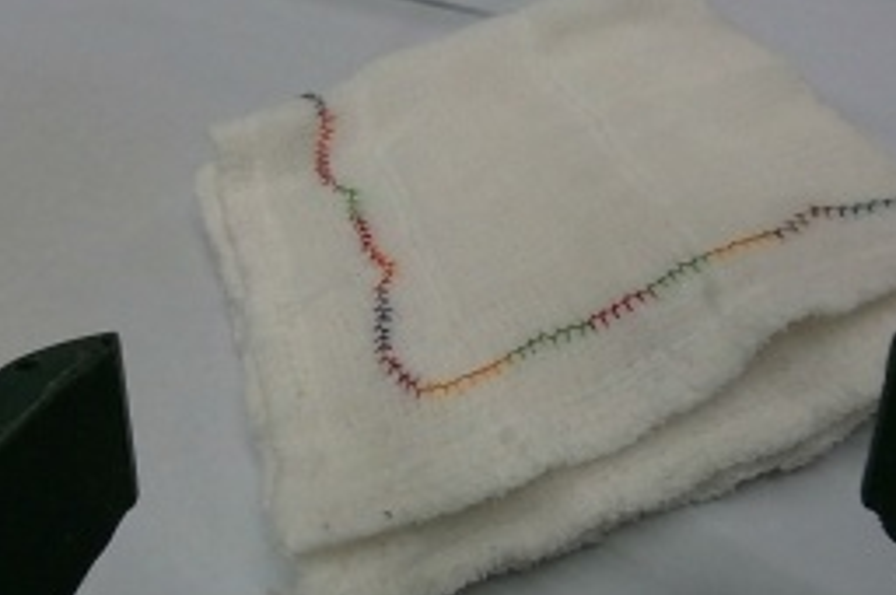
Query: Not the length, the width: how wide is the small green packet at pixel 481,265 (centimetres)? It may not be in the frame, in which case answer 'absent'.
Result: absent
Query: Point to any cloth, then give the depth in centimetres. It may not be in the frame, in which case answer 'absent'.
Result: 596,288, 15.2 cm
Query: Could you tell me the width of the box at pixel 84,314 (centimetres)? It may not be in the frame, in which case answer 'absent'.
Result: absent
